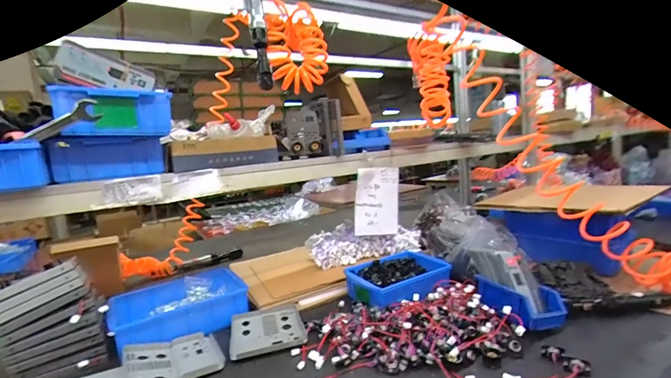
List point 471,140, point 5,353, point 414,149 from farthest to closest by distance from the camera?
point 471,140 → point 414,149 → point 5,353

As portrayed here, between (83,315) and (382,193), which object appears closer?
(83,315)

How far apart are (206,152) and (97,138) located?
0.211 metres

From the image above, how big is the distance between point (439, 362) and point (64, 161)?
2.637 feet

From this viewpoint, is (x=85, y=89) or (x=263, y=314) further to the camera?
(x=263, y=314)

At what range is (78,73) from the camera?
2.138 ft

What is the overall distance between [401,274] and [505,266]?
0.892ft

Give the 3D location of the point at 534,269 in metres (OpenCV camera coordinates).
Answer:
(0.569, 0.229, 0.968)

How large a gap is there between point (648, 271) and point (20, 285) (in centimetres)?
142.9

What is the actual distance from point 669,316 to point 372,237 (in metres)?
0.745

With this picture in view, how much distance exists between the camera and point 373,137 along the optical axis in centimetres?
114.1

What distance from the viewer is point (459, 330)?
2.203 ft

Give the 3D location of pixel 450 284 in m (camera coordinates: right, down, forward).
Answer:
(0.283, 0.236, 0.837)

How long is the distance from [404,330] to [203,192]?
53.5 cm

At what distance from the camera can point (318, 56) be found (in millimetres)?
855

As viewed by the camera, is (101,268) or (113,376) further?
(101,268)

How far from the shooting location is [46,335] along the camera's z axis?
0.671 m

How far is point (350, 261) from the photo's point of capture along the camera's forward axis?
106.0 cm

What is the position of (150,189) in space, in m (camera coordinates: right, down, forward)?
(-0.397, 0.002, 0.727)

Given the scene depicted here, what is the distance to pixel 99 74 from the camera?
674 millimetres

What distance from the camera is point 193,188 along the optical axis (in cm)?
77.7

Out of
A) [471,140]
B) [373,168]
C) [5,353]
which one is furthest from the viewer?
[471,140]

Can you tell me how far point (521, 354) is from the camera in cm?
63.5
